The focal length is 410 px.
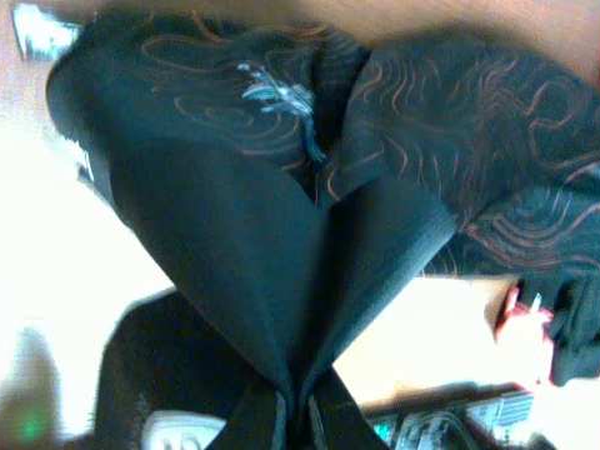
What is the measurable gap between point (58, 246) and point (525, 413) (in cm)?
71.7

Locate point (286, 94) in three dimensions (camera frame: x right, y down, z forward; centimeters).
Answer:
(-1.1, -10.8, 33.7)

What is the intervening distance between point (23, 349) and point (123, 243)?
0.365ft

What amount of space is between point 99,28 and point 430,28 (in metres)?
0.305

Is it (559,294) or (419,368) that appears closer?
(419,368)

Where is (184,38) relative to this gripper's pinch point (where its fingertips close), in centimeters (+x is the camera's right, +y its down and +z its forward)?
(-8.4, -17.3, 20.5)

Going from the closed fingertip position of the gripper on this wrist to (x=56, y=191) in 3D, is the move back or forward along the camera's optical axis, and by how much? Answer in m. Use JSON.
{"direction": "forward", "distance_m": 0.199}

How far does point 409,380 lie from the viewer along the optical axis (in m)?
0.532

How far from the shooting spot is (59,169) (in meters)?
0.290

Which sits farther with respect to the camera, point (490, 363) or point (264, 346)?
point (490, 363)

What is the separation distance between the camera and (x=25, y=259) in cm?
29.6

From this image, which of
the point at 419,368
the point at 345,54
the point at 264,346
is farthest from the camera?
the point at 419,368

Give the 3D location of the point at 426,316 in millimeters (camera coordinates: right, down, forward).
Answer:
(161, 116, 515)

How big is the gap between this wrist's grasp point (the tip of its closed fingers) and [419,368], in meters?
0.493

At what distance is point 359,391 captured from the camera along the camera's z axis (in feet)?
1.624

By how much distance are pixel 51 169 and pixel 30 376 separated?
0.552ft

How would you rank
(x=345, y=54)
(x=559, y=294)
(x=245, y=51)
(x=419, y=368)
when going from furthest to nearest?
(x=559, y=294) > (x=419, y=368) > (x=345, y=54) > (x=245, y=51)

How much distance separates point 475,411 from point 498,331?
119mm

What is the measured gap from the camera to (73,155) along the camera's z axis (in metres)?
0.292

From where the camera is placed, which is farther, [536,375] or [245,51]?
[536,375]

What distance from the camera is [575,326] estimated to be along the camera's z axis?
63.4 centimetres

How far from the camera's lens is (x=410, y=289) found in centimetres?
48.9

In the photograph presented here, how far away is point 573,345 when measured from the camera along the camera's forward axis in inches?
25.37

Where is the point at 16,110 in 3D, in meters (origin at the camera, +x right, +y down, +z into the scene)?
(-0.191, -0.077, 0.270)

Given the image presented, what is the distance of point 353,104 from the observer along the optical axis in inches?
14.32

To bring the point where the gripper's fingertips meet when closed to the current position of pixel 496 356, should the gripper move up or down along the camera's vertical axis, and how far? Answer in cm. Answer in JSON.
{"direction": "down", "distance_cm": 16.6}

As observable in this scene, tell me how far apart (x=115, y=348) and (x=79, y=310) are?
0.044 m
